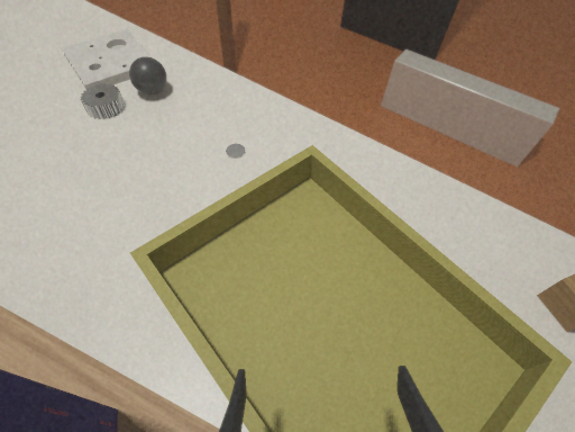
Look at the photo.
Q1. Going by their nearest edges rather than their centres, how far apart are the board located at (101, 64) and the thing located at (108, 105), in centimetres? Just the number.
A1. 1.4

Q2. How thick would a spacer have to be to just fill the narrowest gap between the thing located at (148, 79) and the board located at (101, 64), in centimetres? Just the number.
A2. 1.7

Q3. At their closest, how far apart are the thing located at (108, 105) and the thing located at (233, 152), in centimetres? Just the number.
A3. 12.6

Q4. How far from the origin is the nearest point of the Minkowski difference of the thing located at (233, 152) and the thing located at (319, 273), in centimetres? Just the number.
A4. 5.7

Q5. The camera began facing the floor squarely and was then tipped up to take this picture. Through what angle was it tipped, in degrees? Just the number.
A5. 35

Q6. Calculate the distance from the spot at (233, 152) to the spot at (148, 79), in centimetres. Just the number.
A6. 12.2

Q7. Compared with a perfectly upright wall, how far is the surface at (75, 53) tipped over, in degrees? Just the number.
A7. 90

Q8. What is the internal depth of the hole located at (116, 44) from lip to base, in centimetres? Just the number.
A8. 0.7

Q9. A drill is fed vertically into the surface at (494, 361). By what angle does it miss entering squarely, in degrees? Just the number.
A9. 0

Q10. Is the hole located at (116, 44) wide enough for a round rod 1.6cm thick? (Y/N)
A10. Y.

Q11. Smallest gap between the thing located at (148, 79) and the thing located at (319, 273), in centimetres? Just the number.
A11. 18.1

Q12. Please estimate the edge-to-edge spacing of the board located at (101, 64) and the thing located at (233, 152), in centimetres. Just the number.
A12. 15.6

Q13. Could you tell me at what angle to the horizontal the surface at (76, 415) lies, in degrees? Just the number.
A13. 90

